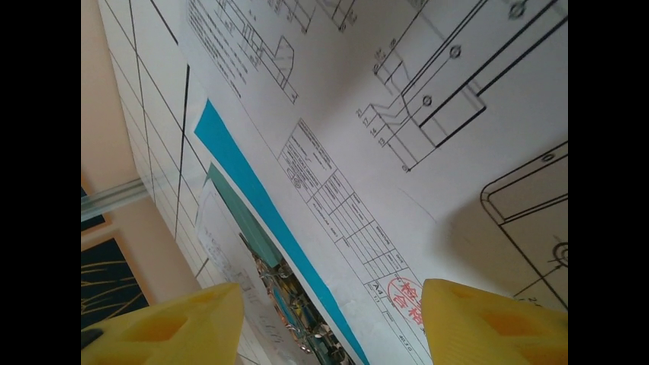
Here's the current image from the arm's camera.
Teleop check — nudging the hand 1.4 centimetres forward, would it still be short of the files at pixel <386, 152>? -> Yep.
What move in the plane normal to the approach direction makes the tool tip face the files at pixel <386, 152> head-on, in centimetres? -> 2.0 right and 3.6 up
